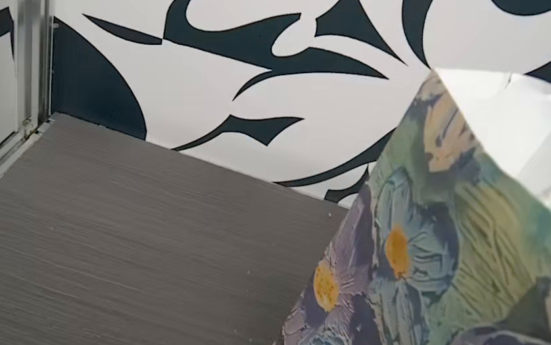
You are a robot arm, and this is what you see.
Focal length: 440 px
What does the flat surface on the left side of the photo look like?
Grey with fine streaks, like wood grain
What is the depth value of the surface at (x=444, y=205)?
About 16.6 cm.
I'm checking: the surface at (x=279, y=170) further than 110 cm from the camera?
No.
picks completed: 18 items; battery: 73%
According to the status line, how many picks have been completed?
The status line says 18 items have been picked.
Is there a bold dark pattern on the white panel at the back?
Yes, there is
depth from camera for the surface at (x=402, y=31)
About 52.9 cm.
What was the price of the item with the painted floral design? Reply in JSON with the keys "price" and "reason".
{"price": null, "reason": "The photo doesn't show what it cost, so I can't tell."}
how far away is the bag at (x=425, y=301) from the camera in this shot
About 17.2 cm.
